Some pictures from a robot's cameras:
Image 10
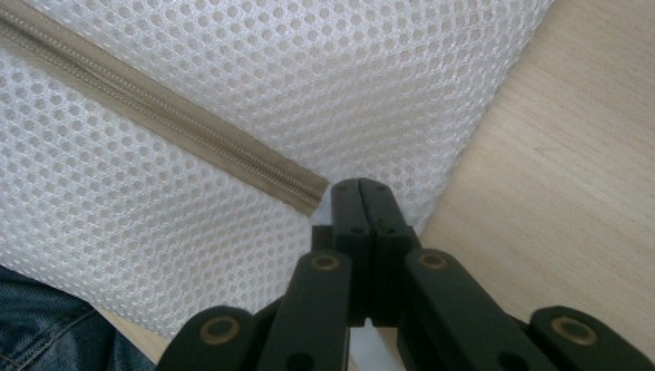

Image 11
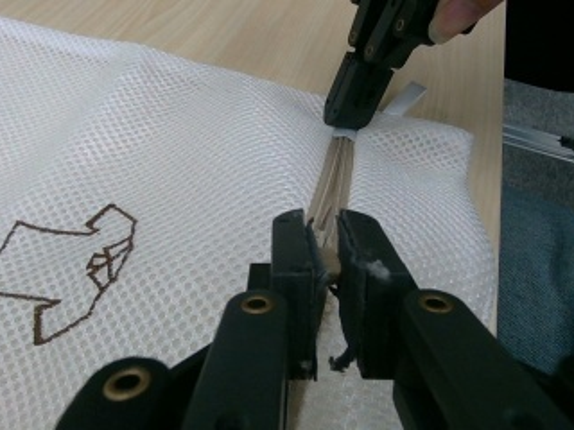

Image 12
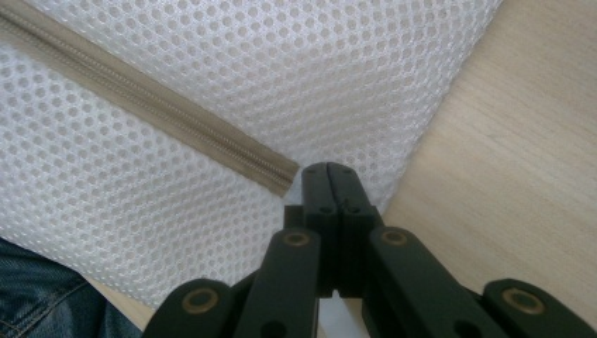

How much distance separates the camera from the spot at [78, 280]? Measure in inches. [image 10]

4.6

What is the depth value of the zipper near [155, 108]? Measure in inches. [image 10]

4.4

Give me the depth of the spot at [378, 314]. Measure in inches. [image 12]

2.5

